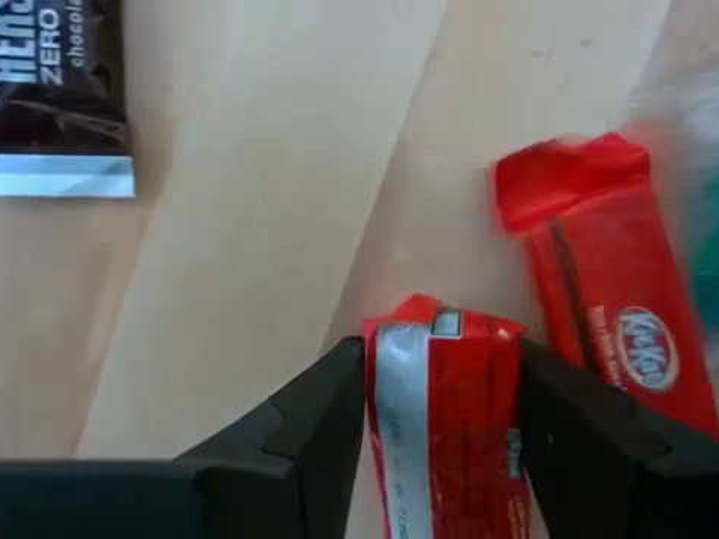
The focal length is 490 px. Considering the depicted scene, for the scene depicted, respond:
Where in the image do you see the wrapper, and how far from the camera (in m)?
(403,373), 0.090 m

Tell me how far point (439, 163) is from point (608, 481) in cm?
6.8

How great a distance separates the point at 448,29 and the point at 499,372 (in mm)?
71

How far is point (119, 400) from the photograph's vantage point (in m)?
0.108

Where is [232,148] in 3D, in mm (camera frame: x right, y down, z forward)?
(-26, -25, 102)

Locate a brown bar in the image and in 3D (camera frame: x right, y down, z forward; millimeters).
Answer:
[44, 90], at (-59, -34, 95)

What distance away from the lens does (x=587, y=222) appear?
0.311ft

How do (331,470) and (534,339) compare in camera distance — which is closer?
(331,470)

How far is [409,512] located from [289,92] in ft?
0.289

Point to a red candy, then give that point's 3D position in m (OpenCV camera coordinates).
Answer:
(442, 397), at (0.015, 0.024, 0.089)

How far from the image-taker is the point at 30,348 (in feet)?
0.349

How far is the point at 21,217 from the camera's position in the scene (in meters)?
0.103

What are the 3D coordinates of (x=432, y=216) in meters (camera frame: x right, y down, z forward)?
(0.016, -0.011, 0.105)

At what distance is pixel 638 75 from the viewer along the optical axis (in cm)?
10.2

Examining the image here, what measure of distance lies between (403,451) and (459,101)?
0.238 feet

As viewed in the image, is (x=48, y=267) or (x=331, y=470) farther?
(x=48, y=267)

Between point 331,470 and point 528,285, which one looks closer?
point 331,470

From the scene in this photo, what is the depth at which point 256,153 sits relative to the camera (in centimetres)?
10.3

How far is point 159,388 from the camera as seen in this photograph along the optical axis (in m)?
0.108

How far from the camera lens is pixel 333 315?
0.107 m
